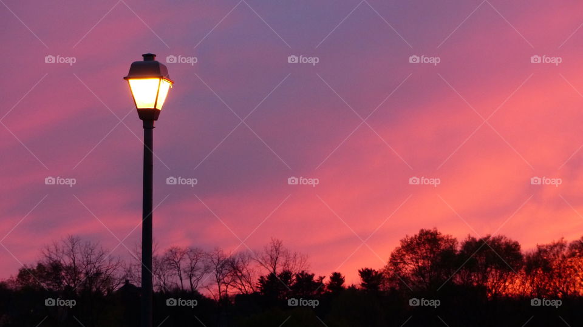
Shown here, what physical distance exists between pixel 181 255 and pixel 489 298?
34504 mm

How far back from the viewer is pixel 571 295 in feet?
253

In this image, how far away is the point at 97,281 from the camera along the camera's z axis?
67.9 meters

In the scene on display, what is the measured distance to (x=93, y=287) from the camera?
6831cm

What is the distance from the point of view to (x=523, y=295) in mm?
77625

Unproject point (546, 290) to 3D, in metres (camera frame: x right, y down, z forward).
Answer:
(28.47, 14.15, 79.25)

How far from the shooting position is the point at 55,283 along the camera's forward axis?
6981 centimetres

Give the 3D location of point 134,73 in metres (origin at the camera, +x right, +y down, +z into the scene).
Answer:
(-2.27, -1.30, 10.30)

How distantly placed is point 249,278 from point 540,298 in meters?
31.4

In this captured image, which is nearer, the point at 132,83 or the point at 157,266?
the point at 132,83

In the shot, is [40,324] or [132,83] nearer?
[132,83]

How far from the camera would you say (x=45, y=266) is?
7162cm

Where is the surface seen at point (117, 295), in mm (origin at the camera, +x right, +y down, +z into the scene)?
(-17882, 13606, 73062)

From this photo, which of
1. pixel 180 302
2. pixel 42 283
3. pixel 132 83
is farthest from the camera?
pixel 42 283

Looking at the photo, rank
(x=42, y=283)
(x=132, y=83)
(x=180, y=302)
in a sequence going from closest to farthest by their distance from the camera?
(x=132, y=83) → (x=180, y=302) → (x=42, y=283)

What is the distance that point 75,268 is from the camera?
225ft

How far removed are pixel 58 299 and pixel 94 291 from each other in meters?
5.46

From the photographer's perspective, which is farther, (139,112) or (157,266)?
(157,266)

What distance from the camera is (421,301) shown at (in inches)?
2953

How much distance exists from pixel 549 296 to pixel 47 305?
52254 mm

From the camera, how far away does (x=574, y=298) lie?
2911 inches

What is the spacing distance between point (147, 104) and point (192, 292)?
62.1 metres

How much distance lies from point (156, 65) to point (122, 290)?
6997 cm
